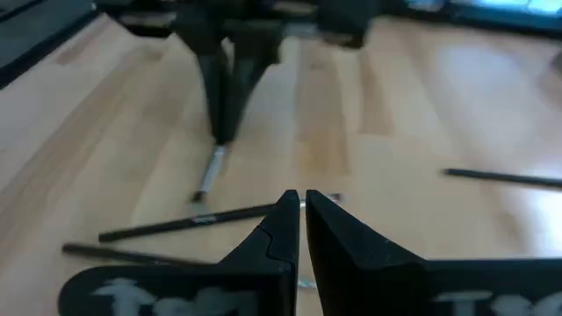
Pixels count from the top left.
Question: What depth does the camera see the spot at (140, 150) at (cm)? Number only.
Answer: 19.4

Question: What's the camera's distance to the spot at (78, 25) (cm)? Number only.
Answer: 30.7

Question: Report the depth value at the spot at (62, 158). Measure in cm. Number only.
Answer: 18.2

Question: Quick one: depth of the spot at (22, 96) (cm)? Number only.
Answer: 21.8

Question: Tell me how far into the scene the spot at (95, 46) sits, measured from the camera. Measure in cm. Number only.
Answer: 28.1

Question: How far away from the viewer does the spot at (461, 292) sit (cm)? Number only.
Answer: 3.5

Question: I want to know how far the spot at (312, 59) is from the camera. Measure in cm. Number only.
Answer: 31.1

